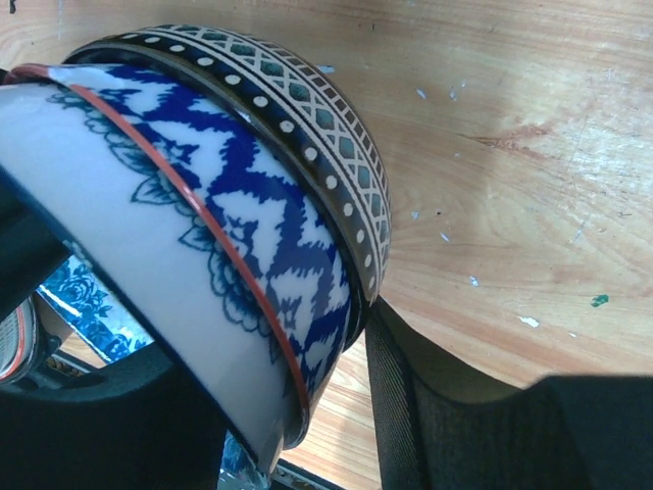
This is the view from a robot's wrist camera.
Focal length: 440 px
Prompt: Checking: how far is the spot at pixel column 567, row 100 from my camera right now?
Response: Approximately 14.1cm

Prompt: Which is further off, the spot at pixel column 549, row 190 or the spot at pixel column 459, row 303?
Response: The spot at pixel column 459, row 303

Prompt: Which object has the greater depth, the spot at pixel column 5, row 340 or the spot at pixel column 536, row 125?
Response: The spot at pixel column 5, row 340

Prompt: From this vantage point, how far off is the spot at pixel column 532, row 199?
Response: Approximately 15.5cm

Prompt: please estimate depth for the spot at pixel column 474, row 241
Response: Approximately 16.8cm

